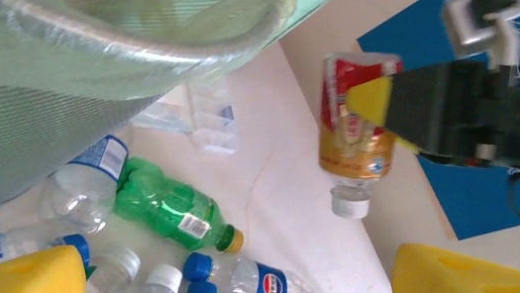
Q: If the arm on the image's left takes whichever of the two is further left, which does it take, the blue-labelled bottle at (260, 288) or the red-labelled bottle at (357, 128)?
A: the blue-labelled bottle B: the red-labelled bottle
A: A
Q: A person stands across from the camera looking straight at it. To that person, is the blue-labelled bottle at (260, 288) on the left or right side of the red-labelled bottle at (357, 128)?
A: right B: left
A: A
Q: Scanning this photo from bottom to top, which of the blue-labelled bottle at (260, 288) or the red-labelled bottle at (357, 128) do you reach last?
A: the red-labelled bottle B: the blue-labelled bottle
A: A
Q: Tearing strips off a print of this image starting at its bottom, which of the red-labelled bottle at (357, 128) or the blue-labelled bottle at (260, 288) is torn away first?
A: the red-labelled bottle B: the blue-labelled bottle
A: B
